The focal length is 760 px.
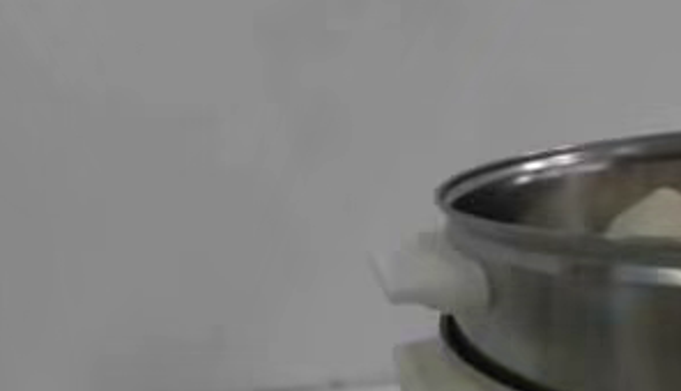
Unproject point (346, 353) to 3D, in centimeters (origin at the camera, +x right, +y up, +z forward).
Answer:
(0.4, -14.8, 70.7)

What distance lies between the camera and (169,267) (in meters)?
0.681

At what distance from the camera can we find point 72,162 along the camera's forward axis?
26.00 inches

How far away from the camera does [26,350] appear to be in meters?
0.681

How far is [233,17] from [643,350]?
47.1cm

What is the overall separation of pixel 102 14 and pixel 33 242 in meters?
0.214

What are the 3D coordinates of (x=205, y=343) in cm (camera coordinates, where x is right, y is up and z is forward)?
(-12.7, -13.9, 69.4)

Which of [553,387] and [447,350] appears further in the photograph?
[447,350]

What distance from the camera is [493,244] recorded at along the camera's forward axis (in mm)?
330

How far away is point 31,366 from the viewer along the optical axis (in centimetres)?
68.3

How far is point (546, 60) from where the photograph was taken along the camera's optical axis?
0.681 metres

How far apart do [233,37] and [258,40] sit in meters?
0.022

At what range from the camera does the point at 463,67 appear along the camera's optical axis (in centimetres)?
67.6

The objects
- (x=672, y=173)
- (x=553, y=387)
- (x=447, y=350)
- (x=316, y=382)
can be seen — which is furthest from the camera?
(x=316, y=382)

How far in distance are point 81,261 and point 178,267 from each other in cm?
8.9

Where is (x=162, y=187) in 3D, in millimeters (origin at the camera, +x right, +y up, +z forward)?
(-162, 7, 670)

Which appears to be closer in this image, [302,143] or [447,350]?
[447,350]

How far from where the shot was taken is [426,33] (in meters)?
0.669

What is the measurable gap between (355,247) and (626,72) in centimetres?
27.8

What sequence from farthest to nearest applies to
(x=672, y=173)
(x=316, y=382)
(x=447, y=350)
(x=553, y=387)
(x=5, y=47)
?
(x=316, y=382) → (x=5, y=47) → (x=672, y=173) → (x=447, y=350) → (x=553, y=387)

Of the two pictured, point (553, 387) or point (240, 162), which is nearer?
point (553, 387)

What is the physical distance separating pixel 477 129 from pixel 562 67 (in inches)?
3.48

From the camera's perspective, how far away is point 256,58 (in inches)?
26.02
